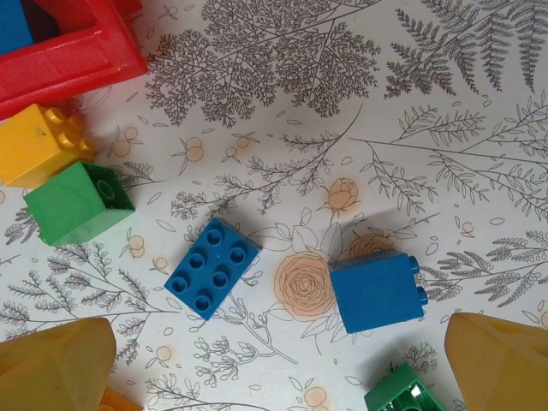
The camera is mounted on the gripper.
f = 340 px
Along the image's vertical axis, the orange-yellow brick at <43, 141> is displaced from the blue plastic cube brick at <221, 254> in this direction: up.
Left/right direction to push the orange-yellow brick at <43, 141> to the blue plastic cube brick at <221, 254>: right.
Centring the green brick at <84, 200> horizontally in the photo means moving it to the right.
